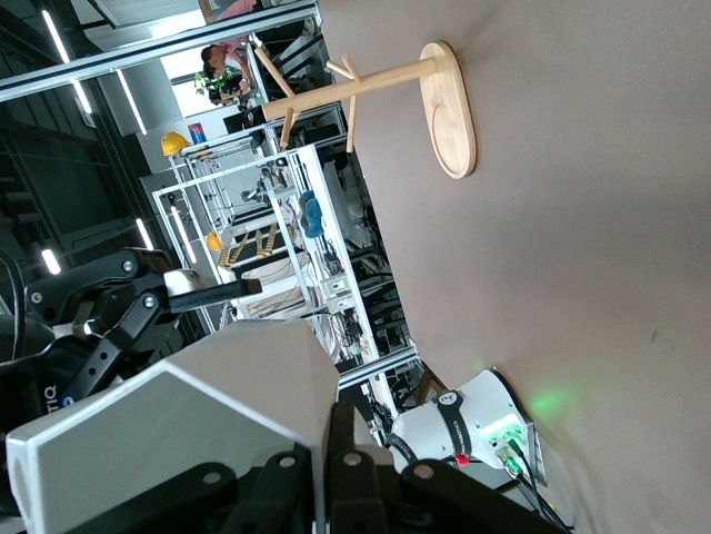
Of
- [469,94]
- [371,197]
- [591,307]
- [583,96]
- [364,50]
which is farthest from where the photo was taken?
[371,197]

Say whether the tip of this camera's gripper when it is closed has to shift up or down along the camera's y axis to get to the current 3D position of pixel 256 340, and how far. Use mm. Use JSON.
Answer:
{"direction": "up", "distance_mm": 31}

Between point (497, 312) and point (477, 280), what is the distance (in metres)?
0.078

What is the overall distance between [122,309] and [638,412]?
598 millimetres

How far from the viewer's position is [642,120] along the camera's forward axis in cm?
39.7

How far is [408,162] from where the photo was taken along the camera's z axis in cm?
104.9

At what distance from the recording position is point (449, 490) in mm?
102

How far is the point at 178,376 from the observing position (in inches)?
5.36

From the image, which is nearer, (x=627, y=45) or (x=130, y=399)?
(x=130, y=399)

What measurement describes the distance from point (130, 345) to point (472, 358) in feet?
3.108

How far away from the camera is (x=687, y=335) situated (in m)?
0.432

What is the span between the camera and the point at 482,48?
594 millimetres

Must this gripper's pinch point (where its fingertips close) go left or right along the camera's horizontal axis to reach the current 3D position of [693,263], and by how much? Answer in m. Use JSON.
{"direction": "right", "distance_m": 0.324}

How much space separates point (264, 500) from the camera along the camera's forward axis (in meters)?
0.095

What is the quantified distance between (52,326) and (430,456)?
32.13 inches

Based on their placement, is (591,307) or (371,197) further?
(371,197)

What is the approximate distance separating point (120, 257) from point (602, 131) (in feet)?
1.520

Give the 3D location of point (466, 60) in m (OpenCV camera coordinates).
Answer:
(0.162, -0.313, 0.644)

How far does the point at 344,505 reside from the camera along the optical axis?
0.092m

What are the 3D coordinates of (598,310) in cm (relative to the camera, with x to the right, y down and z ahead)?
(31.0, 5.5, 55.2)

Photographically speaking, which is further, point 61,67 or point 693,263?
point 61,67

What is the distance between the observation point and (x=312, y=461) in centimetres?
12.3

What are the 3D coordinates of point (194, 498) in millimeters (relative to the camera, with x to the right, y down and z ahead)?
(-39, 54, 101)

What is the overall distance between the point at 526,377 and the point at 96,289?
76.3 centimetres

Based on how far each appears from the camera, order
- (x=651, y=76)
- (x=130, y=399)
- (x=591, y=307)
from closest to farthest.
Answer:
(x=130, y=399) → (x=651, y=76) → (x=591, y=307)

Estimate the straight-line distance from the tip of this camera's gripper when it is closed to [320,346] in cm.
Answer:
4.1

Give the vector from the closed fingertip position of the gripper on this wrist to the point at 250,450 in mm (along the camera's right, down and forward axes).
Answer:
(-32, 13, 8)
